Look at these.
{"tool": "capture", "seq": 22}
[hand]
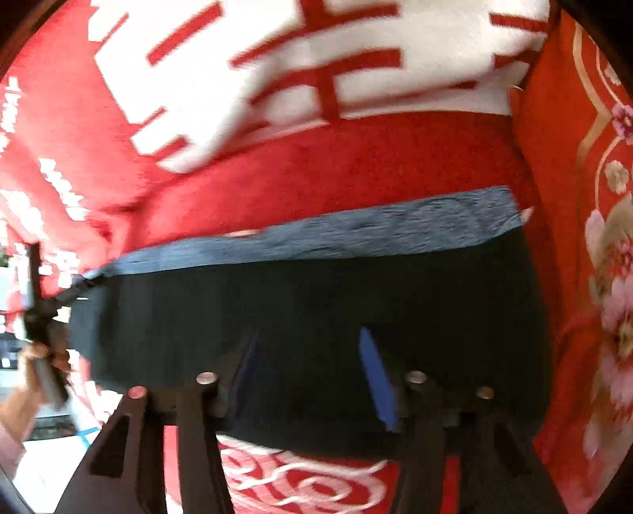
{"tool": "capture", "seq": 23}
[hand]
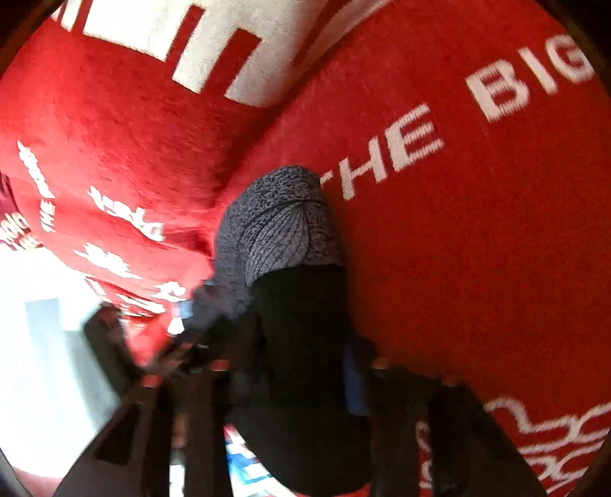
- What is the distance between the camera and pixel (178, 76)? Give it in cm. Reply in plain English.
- Looking through the camera, pixel (178, 76) is about 13.6 cm away.
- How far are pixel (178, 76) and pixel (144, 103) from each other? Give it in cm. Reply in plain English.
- Between pixel (178, 76) and pixel (144, 103), the distance is 4.2 cm.
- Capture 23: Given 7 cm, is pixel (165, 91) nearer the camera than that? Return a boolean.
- False
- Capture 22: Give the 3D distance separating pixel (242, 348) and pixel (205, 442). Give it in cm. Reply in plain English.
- Measured in 3D, the distance from pixel (242, 348) to pixel (205, 442) is 5.3 cm.
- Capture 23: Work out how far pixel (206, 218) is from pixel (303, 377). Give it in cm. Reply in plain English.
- Measured point to point, pixel (206, 218) and pixel (303, 377) are 30.3 cm apart.
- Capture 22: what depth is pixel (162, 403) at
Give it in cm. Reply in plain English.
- Pixel (162, 403) is at a depth of 6.6 cm.
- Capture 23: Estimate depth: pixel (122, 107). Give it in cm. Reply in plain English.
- Pixel (122, 107) sits 13.5 cm from the camera.
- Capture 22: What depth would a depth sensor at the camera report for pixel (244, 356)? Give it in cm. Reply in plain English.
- The range from the camera to pixel (244, 356) is 9.5 cm.
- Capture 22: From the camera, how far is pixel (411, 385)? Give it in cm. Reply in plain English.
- Along the camera's viewing axis, pixel (411, 385) is 7.4 cm out.
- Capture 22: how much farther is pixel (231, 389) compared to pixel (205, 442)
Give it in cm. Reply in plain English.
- The range offset of pixel (231, 389) beyond pixel (205, 442) is 2.5 cm.
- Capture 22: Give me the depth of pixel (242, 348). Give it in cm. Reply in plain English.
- From where the picture was taken, pixel (242, 348) is about 10.0 cm away.
